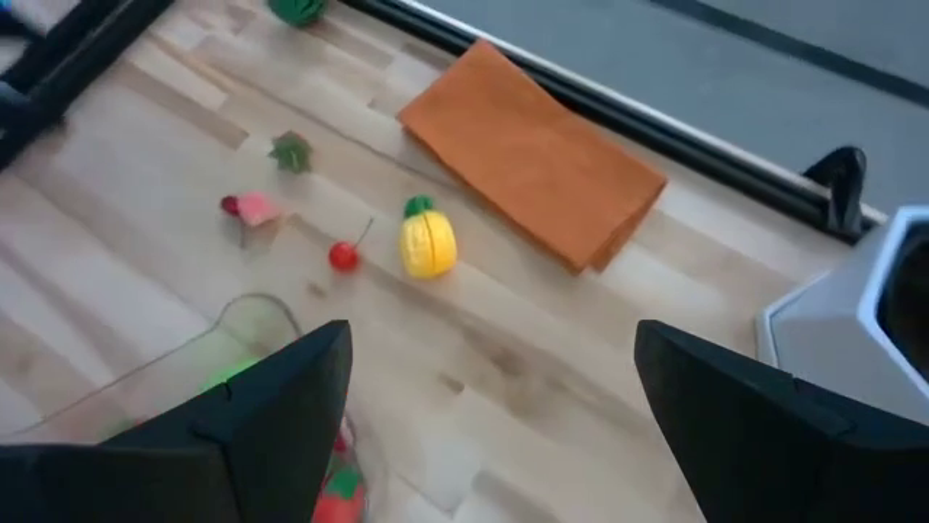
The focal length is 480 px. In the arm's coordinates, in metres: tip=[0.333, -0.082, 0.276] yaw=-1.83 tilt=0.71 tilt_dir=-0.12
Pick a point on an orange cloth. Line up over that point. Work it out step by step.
Orange cloth: at (556, 175)
Going straight down, the gripper lands at: (519, 404)
Gap right in the image ≈ 0.040 m
Gap up in the image ≈ 0.199 m
Image right, in the arm's axes = (cos(yaw), sin(yaw)) = (cos(-1.83), sin(-1.83)) = (-0.256, -0.967)
Image up, in the arm's axes = (-sin(yaw), cos(yaw)) = (0.967, -0.256)
Move = gap right · image right + gap up · image up = 0.040 · (-0.256, -0.967) + 0.199 · (0.967, -0.256) = (0.182, -0.090) m
Target = tip + move = (0.333, -0.082) + (0.182, -0.090) = (0.515, -0.172) m
Length of the move = √(0.182² + (-0.090)²) = 0.203 m
Lined up already (within 0.02 m)? 0.203 ≥ 0.02, so no
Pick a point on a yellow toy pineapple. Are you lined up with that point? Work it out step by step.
Yellow toy pineapple: at (427, 234)
Going straight down, the gripper lands at: (519, 404)
Gap right in the image ≈ -0.069 m
Gap up in the image ≈ 0.130 m
Image right, in the arm's axes = (cos(yaw), sin(yaw)) = (cos(-1.83), sin(-1.83)) = (-0.256, -0.967)
Image up, in the arm's axes = (-sin(yaw), cos(yaw)) = (0.967, -0.256)
Move = gap right · image right + gap up · image up = -0.069 · (-0.256, -0.967) + 0.130 · (0.967, -0.256) = (0.143, 0.033) m
Target = tip + move = (0.333, -0.082) + (0.143, 0.033) = (0.476, -0.049) m
Length of the move = √(0.143² + 0.033²) = 0.147 m
Lined up (within 0.02 m)? 0.147 ≥ 0.02, so no
